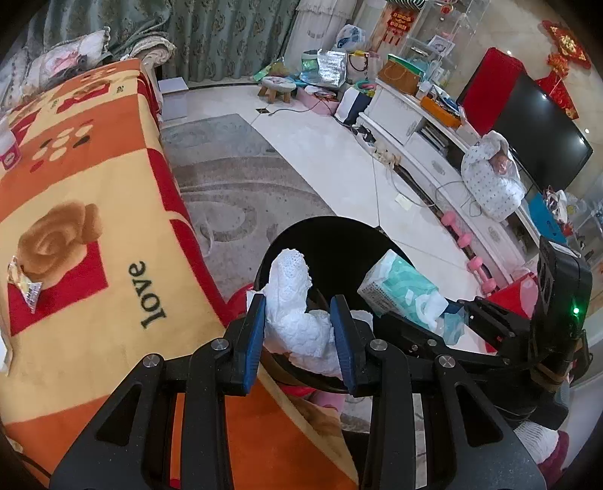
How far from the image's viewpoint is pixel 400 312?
0.161 meters

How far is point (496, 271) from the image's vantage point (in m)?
1.034

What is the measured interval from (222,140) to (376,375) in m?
1.244

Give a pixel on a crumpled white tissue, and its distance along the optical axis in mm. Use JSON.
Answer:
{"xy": [298, 302], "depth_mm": 118}

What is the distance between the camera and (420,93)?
3.588 ft

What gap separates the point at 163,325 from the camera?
15.0 centimetres

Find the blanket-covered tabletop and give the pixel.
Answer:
(94, 181)

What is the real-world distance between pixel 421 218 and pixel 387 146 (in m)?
0.565

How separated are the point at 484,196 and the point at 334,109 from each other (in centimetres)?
126.8

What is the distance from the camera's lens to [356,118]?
154.3 cm

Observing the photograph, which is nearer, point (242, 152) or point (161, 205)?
point (161, 205)

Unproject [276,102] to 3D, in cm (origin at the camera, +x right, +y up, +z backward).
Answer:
(-16.9, 109.0, -151.6)

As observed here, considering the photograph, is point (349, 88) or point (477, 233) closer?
point (477, 233)

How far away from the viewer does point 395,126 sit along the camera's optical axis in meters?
1.319

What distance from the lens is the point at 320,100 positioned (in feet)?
4.953

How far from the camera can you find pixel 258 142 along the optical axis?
1145mm

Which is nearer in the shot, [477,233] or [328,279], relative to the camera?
[328,279]

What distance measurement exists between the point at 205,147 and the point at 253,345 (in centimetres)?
115.5

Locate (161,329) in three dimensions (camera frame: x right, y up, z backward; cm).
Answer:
(-10.5, -6.4, -14.8)
